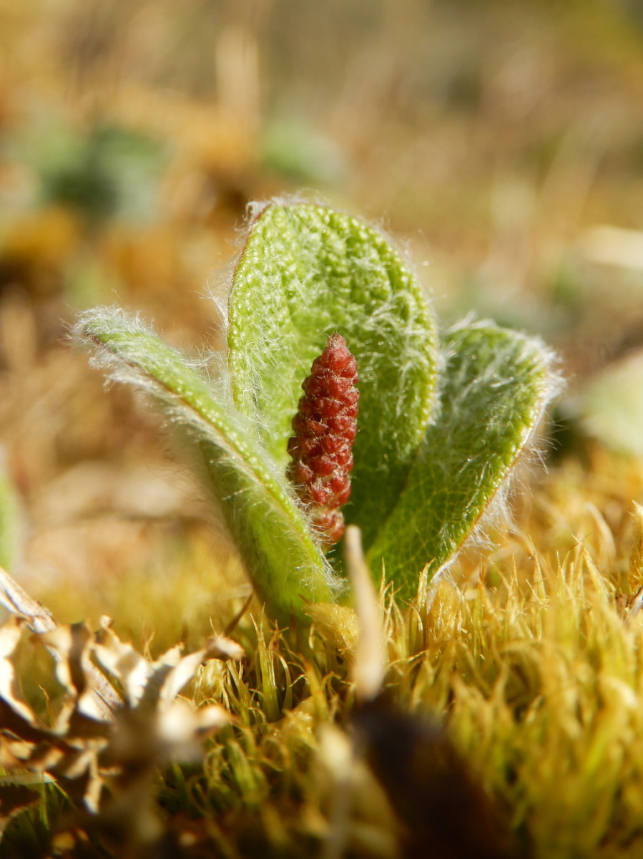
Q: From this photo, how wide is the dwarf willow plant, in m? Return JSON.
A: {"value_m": 0.023}
